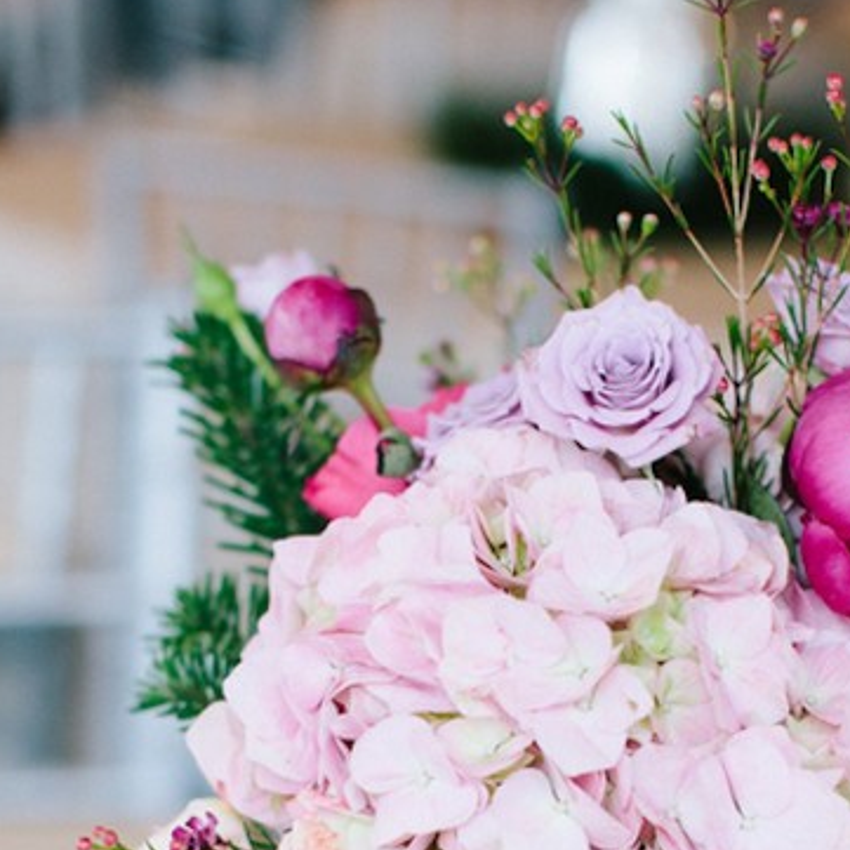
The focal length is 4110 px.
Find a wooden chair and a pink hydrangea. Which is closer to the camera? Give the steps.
Wooden chair: pixel (326, 224), depth ≈ 320.4 cm
Pink hydrangea: pixel (582, 731), depth ≈ 105.3 cm
Compare the depths: 105.3 < 320.4
Answer: pink hydrangea
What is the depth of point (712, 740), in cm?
106.6
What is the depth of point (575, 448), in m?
1.104
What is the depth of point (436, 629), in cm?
106.7
